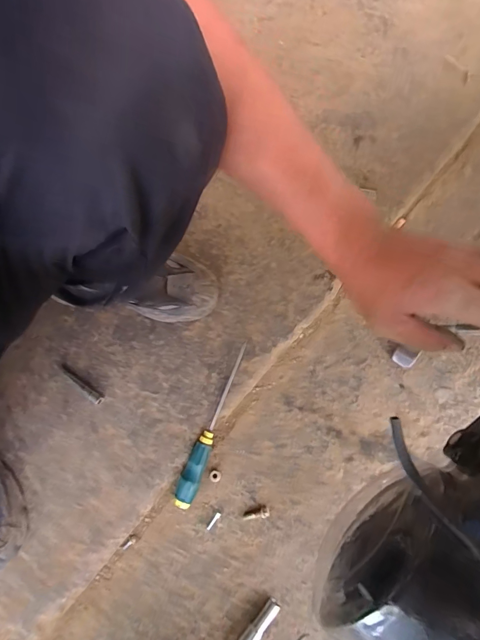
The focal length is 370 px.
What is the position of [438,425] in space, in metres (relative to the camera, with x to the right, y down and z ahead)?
(0.295, 0.157, 0.549)

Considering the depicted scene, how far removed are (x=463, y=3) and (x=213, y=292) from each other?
0.87 m

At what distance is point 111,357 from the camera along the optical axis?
23.27 inches

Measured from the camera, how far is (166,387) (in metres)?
0.57

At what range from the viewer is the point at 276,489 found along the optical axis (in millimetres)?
540

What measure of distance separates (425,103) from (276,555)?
32.42 inches

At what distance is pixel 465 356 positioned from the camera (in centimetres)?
57.9

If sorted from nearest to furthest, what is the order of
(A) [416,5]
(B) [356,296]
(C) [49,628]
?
(B) [356,296]
(C) [49,628]
(A) [416,5]

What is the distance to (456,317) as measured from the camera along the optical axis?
268 mm

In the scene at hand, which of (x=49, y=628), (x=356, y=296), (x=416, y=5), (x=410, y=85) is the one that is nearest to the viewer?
(x=356, y=296)

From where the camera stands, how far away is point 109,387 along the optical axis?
0.58 metres

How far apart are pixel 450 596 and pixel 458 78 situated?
86.8cm

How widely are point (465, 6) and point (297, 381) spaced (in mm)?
905

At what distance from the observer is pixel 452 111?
0.70 metres

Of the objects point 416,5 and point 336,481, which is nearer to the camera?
point 336,481

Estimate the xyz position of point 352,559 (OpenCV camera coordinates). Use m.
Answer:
(0.077, 0.164, 0.254)

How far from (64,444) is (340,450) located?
41.4cm

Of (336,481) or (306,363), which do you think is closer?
(336,481)

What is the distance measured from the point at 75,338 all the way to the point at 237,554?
0.41m

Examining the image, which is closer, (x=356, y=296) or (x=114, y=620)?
(x=356, y=296)

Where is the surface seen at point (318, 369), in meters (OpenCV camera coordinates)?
(0.124, 0.079, 0.589)

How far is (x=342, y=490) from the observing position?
52.9cm

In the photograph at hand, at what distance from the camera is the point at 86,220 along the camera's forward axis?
224 millimetres
